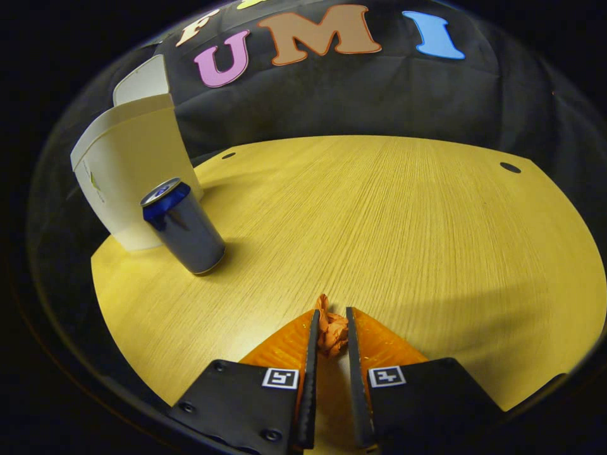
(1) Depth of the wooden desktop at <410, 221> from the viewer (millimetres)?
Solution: Maybe 213 millimetres.
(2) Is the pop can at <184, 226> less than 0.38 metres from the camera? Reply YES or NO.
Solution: YES
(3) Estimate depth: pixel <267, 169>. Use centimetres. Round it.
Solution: Approximately 44 centimetres.
